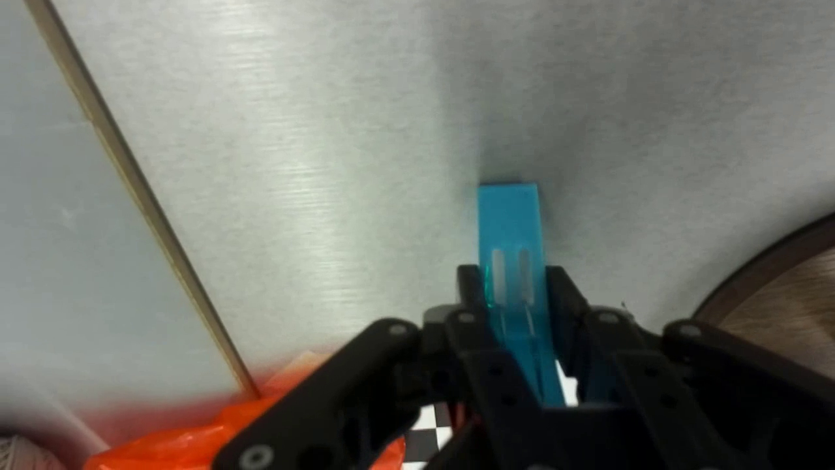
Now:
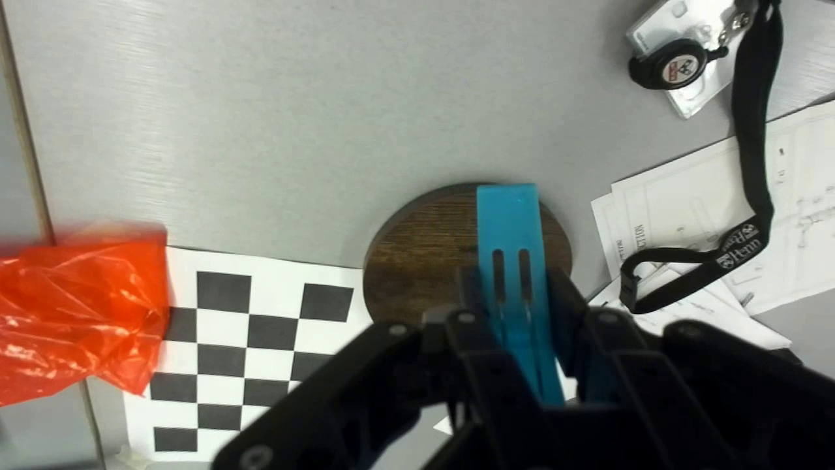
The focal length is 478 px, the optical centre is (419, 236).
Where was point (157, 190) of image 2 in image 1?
[368, 308]
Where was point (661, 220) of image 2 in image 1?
out of view
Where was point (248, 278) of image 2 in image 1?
hidden
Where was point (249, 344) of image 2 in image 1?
hidden
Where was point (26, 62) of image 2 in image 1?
[165, 187]
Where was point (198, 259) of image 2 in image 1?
hidden
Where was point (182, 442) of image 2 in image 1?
out of view
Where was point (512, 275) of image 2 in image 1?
moved
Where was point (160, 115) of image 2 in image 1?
[357, 211]
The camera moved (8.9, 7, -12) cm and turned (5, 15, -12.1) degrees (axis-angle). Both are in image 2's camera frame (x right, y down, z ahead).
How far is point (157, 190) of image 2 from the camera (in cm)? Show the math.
Same point in image 1: (368, 308)
Lens distortion: small
Corrected for the turn = (368, 308) rotated by (-5, -15, 12.1) degrees = (213, 330)
Shift in y = 330 − 190 = 140 px
Pixels from centre = 330 − 236 = 94 px
Depth = (focal length × move down − pixels from centre × move ahead) ÷ shift = (478 × 7 − 94 × (-12)) ÷ 140 = (3346 − (-1128)) ÷ 140 = 4474 ÷ 140 = 32.0 cm
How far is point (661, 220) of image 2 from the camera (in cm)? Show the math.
Same point in image 1: out of view, so can't triangulate
Depth by eye ≈ 37.8 cm
